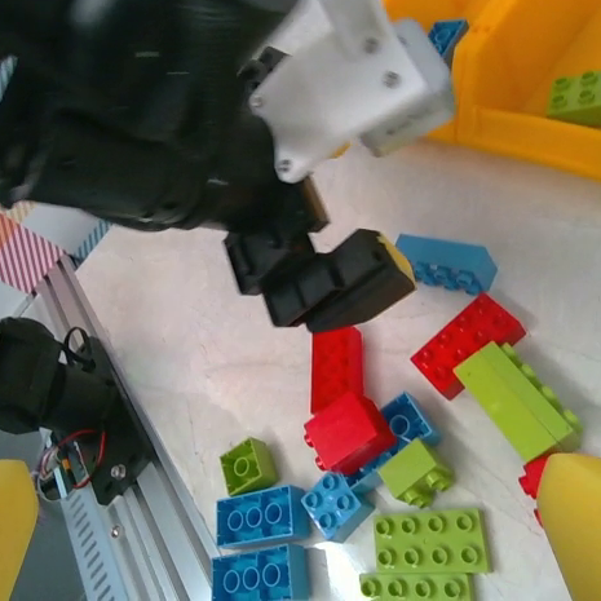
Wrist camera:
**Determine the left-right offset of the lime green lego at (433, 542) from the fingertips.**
86 millimeters to the right

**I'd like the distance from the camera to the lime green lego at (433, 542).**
282 millimeters

